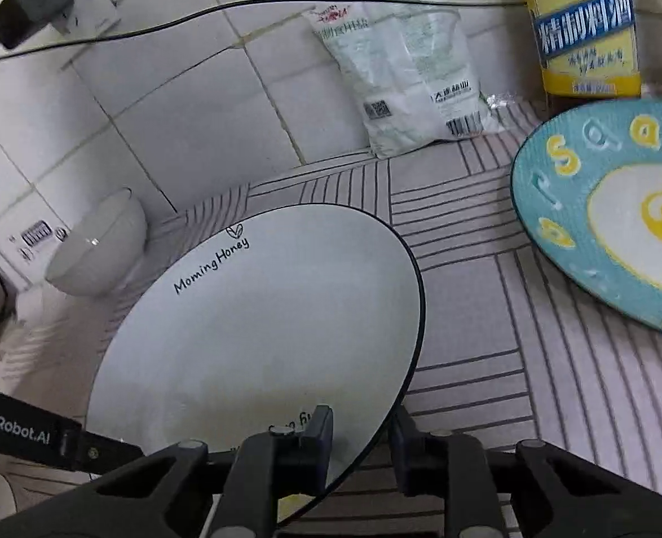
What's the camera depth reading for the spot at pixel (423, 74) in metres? 0.262 meters
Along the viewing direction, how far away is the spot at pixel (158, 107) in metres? 0.347 meters
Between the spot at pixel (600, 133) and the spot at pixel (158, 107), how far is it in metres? 0.356 meters
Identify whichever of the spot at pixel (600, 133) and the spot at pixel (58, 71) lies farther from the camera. The spot at pixel (58, 71)
